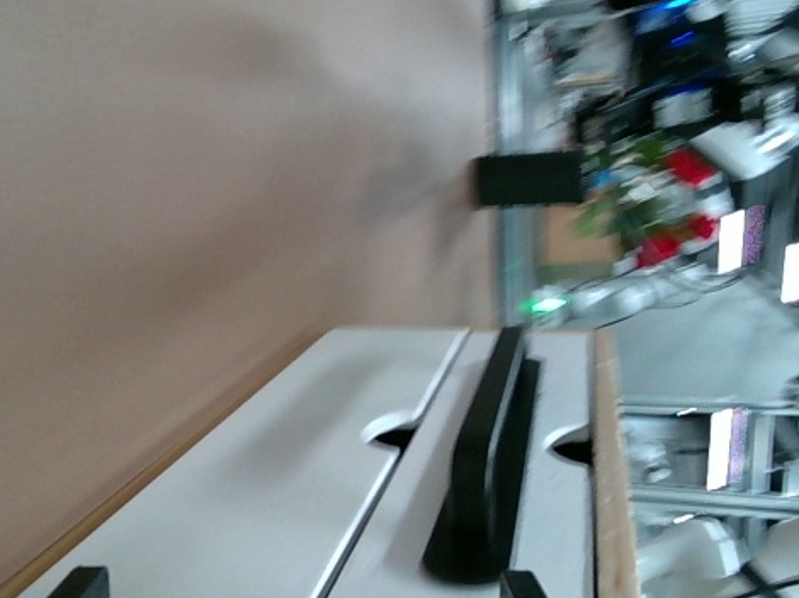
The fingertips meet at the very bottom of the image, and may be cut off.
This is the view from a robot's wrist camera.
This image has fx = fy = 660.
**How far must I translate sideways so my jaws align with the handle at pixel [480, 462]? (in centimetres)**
5 cm to the right

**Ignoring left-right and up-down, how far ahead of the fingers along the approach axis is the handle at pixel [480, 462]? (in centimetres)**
Roughly 6 cm

